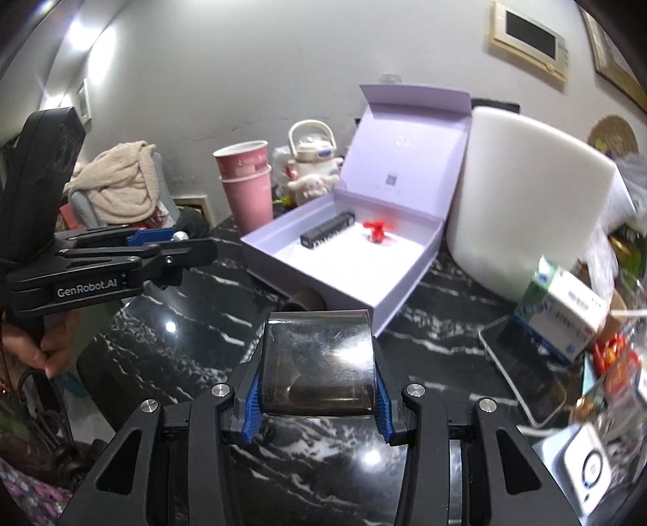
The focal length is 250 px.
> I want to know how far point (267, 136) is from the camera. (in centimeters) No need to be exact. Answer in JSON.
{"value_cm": 71}
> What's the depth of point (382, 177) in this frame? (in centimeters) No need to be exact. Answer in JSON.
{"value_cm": 41}
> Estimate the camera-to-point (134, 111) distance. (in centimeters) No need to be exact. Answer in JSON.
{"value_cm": 82}
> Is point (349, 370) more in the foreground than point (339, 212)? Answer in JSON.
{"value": true}
